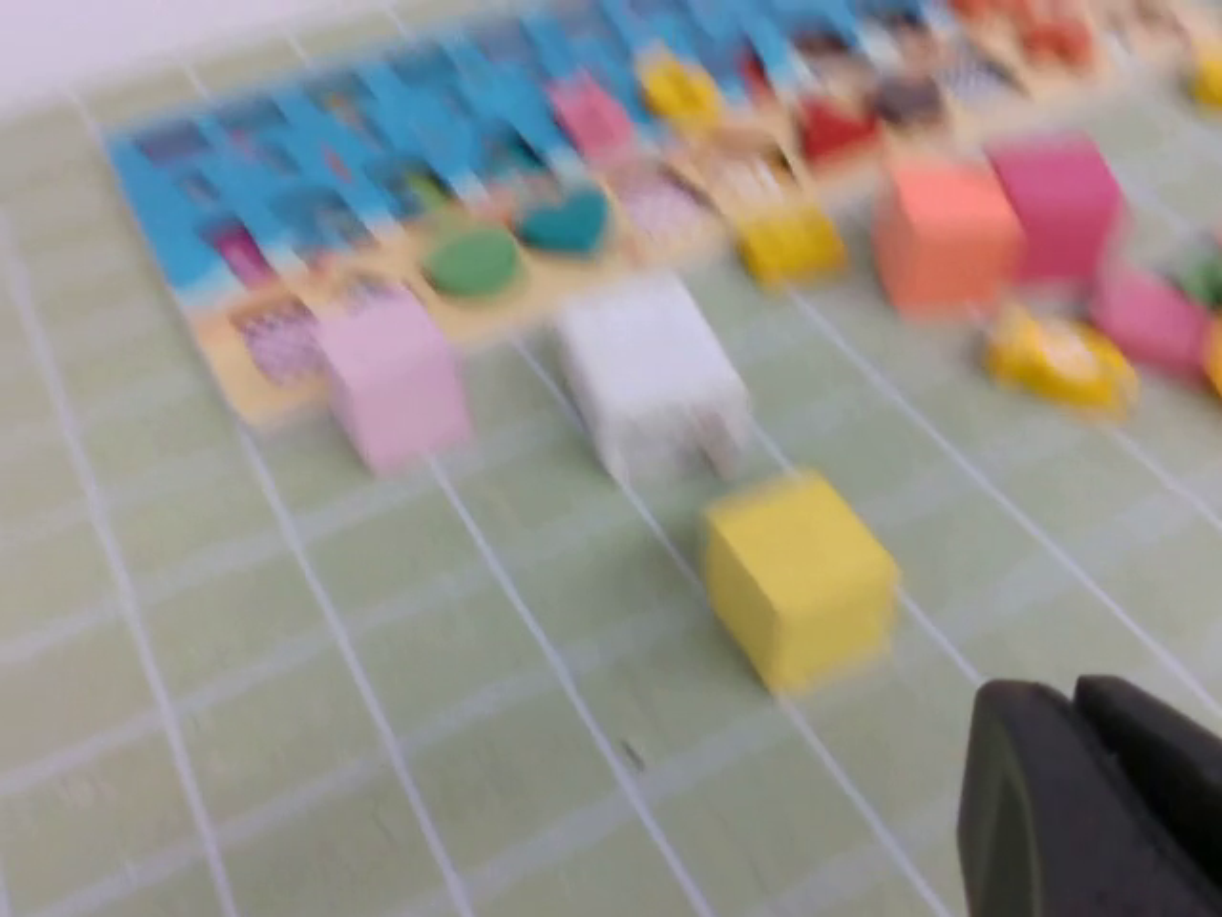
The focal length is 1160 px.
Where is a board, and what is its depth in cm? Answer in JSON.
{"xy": [294, 199], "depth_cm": 45.7}
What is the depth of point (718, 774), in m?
0.297
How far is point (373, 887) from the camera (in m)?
0.279
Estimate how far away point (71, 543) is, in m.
0.355
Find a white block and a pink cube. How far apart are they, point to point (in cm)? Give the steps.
White block: pixel (659, 392), depth ≈ 34.9 cm
Pink cube: pixel (392, 367), depth ≈ 34.8 cm
Difference in the image plane ≈ 8.0 cm
Depth difference = 34.9 - 34.8 = 0.1 cm
Total distance = √(difference in the image plane² + depth difference²) = √(8.0² + 0.1²) = 8.0 cm
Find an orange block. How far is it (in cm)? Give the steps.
Position in the image: (948, 230)
Edges: (948, 165), (948, 316)
Apparent size = 316 - 165 = 151 px
Physical size ≈ 5.1 cm
Distance = focal length · physical size / apparent size = 1160 · 5.1 / 151 = 39.2 cm
